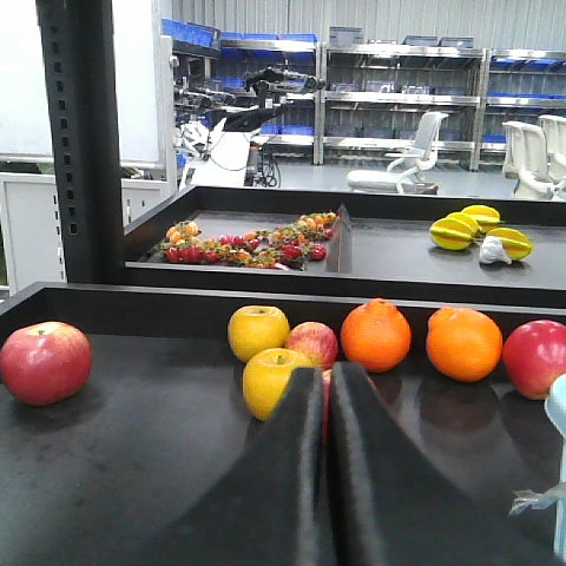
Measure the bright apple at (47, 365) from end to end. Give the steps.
Real span ≈ 8.7 cm
Endpoints: (33, 324), (59, 400)
Span in the image = √((59 − 33)² + (400 − 324)²) = 80 px
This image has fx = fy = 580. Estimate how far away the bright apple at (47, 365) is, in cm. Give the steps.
Distance from the camera = focal length × real span / span in the image = 580 × 8.7 / 80 = 63.1 cm
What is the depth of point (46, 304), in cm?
80.8
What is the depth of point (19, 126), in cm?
146.3
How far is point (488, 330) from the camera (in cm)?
71.4
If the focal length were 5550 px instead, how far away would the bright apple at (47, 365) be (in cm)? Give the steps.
Distance from the camera = focal length × real span / span in the image = 5550 × 8.7 / 80 = 603.6 cm
